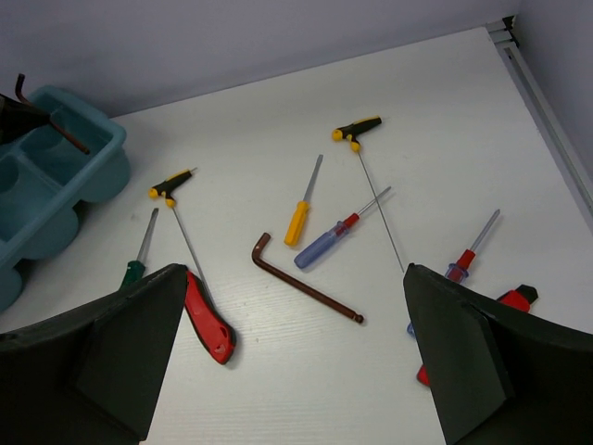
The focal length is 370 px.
After swapping the positions of the green screwdriver seen at x=136, y=268 and the dark brown L-shaped hex key seen at x=256, y=254 in an editor, which side of the green screwdriver seen at x=136, y=268 is the dark brown L-shaped hex key seen at x=256, y=254 on, right or left? Answer: left
If the image were rotated 180 degrees in its own plane, which side of the blue screwdriver seen at x=321, y=245 would the green screwdriver seen at x=136, y=268 be on, right or left? Answer: right
